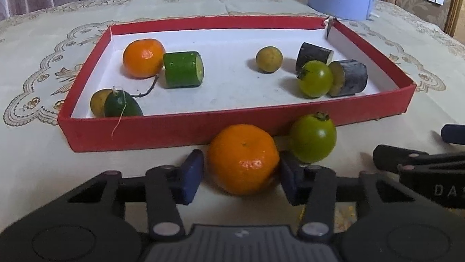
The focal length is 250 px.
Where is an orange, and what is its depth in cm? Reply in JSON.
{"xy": [243, 164], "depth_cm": 12.9}
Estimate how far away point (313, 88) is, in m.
0.226
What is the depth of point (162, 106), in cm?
21.2
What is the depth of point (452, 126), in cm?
18.0
